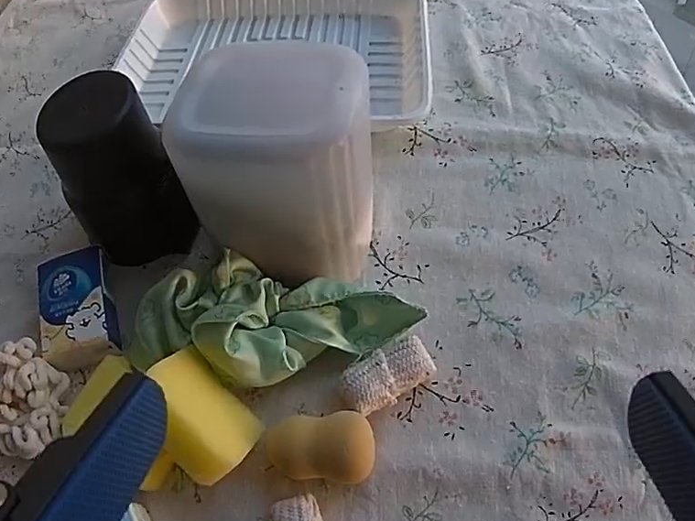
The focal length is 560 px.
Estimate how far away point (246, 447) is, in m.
0.27
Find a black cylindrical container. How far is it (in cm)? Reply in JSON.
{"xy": [96, 133], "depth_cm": 28.3}
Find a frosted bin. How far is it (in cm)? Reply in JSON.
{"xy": [264, 129], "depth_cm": 26.9}
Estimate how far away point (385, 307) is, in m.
0.32
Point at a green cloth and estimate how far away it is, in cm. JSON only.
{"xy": [258, 331], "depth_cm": 30.1}
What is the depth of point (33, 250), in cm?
36.7
